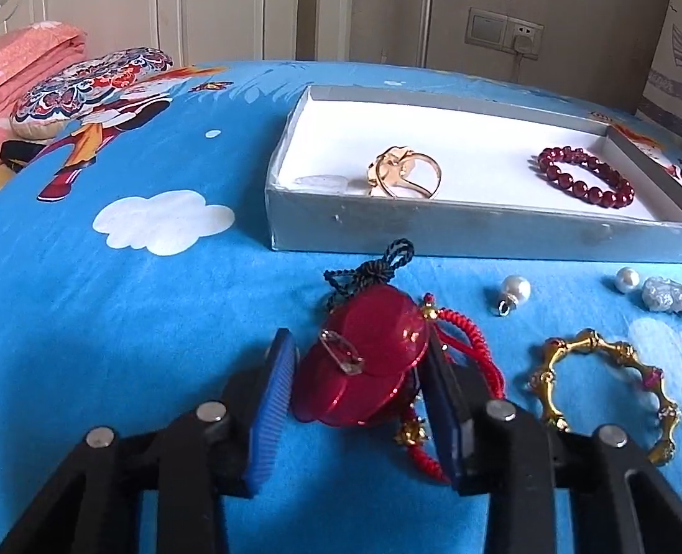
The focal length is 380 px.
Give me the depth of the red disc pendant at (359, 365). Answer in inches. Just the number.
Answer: 4.0
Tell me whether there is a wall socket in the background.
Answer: Yes, there is.
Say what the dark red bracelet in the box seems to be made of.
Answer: It seems to be made of round, glossy dark red beads.
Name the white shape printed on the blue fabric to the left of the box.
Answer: A fluffy cloud.
